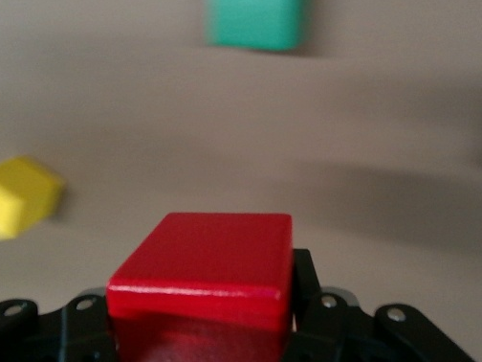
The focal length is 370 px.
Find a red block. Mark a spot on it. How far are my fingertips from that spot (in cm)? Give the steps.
Where the fingertips would meet: at (231, 268), depth ≈ 16.4 cm
Red block: at (201, 292), depth ≈ 10.3 cm
Forward = object depth - fingertip depth = 10.3 - 16.4 = -6.1 cm
Right of the fingertips ≈ -0.4 cm
Down from the fingertips ≈ -1.5 cm
Total distance = sqrt(forward^2 + right^2 + down^2) = sqrt((-6.1)^2 + (-0.4)^2 + (-1.5)^2) = 6.3 cm
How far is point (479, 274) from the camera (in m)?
0.274
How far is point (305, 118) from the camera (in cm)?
27.7
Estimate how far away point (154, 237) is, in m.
0.132
